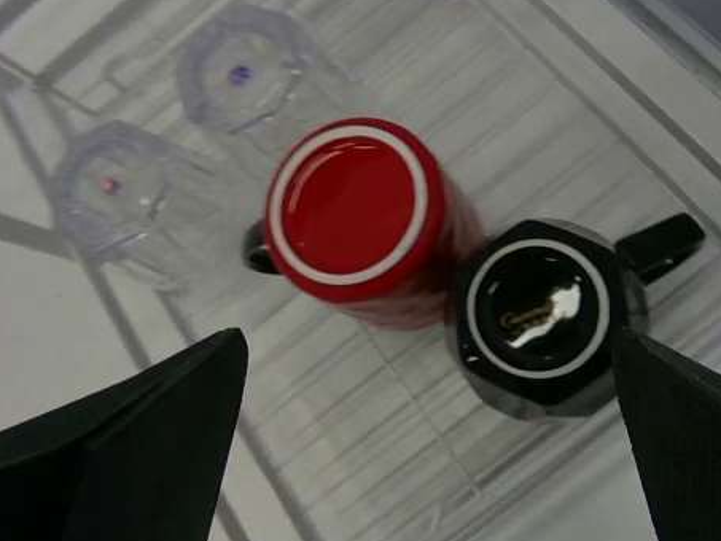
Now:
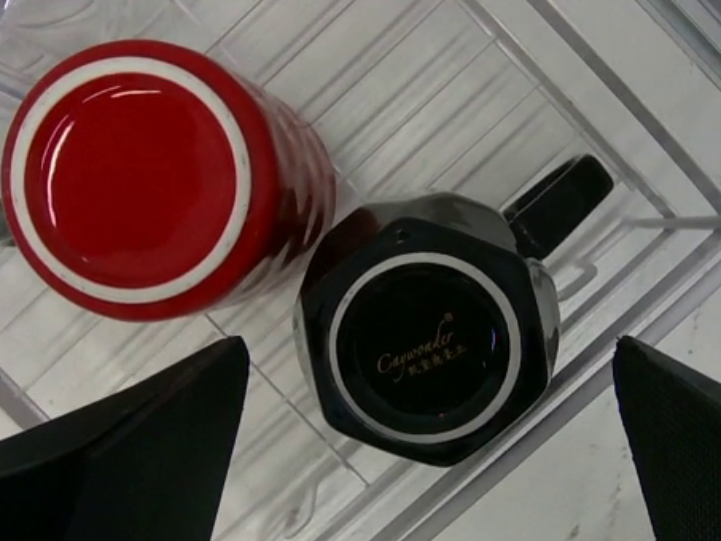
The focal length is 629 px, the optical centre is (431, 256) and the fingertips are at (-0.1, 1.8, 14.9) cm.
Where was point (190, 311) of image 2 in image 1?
[371, 297]
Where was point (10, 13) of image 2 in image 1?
[288, 105]
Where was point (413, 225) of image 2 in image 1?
[534, 224]
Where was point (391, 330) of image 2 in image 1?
[513, 298]
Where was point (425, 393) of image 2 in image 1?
[534, 343]
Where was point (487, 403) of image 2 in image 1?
[579, 352]
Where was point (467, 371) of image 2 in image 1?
[566, 328]
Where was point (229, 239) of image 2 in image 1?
[406, 244]
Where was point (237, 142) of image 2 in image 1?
[420, 181]
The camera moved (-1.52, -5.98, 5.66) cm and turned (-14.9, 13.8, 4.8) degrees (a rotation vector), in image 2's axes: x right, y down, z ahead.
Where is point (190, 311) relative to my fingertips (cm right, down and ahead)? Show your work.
Same point in image 1: (371, 297)
Lens distortion: small
With the camera's turn undone = (371, 297) rotated by (14.9, -13.8, -4.8) degrees = (205, 141)
Disparity in y = 141 − 311 = -170 px
Pixels from centre = 141 − 256 = -115 px
Depth = (focal length × move down − pixels from centre × move ahead) ÷ disparity = (629 × (-5.98) − (-115) × 5.66) ÷ (-170) = (-3761.42 − (-650.9)) ÷ (-170) = -3110.52 ÷ (-170) = 18.3 cm
Right of the camera = (x − centre x) × depth ÷ focal length = (190 − 431) × 18.3 ÷ 629 = -7.0 cm
Down from the camera = (y − centre y) × depth ÷ focal length = (311 − 256) × 18.3 ÷ 629 = 1.6 cm
Offset = (right, down, depth) − fingertips = (-7.0, 1.6, 18.3) − (-0.1, 1.8, 14.9) = (-6.9, -0.2, 3.4) cm
Between the fingers? no
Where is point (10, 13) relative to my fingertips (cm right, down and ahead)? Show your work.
Same point in image 1: (288, 105)
Lens distortion: small
With the camera's turn undone = (288, 105) rotated by (14.9, -13.8, -4.8) degrees = (65, -88)
Disparity in y = -88 − 13 = -101 px
Pixels from centre = -88 − 256 = -344 px
Depth = (focal length × move down − pixels from centre × move ahead) ÷ disparity = (629 × (-5.98) − (-344) × 5.66) ÷ (-101) = (-3761.42 − (-1947.04)) ÷ (-101) = -1814.38 ÷ (-101) = 18.0 cm
Right of the camera ≈ -12.3 cm
Down from the camera ≈ -7.0 cm
Offset = (right, down, depth) − fingertips = (-12.3, -7.0, 18.0) − (-0.1, 1.8, 14.9) = (-12.2, -8.8, 3.1) cm
Between the fingers? no
